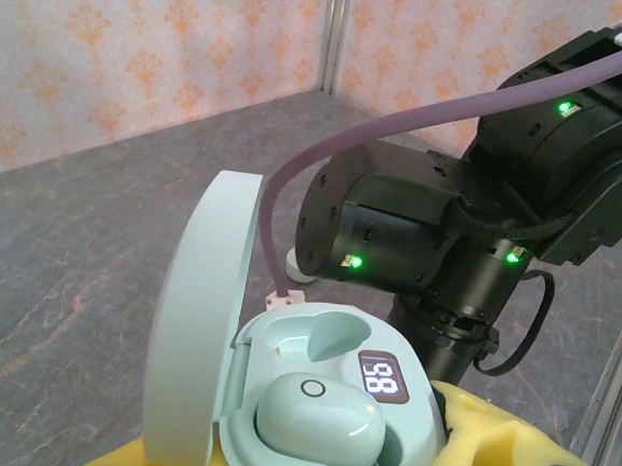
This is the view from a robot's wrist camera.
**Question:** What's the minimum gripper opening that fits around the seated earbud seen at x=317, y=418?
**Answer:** roughly 0.013 meters

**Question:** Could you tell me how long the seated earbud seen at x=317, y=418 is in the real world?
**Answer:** roughly 0.021 meters

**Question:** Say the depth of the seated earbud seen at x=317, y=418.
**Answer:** roughly 0.064 meters

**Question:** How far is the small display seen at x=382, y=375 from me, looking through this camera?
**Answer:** roughly 0.083 meters

